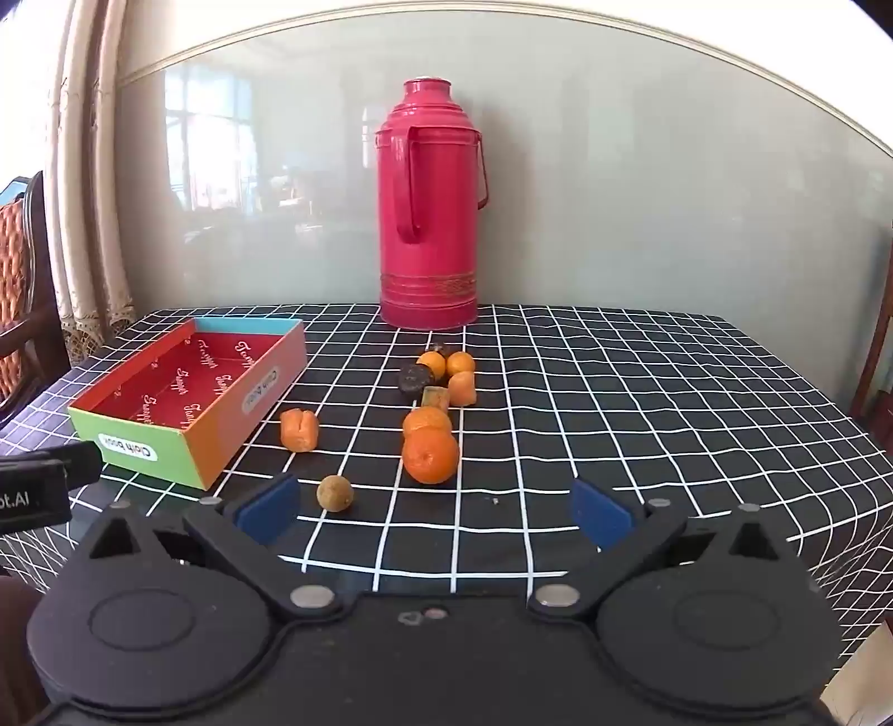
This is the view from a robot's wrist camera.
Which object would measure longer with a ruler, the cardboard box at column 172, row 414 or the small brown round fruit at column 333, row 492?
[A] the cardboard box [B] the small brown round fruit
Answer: [A] the cardboard box
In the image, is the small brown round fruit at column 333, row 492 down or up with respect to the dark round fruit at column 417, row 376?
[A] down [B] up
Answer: [A] down
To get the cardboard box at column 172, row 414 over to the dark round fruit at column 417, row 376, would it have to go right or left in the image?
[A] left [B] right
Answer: [B] right
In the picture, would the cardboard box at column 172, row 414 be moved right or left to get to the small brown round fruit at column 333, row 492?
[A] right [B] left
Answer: [A] right
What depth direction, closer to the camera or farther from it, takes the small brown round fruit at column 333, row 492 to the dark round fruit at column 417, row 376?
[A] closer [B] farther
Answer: [B] farther
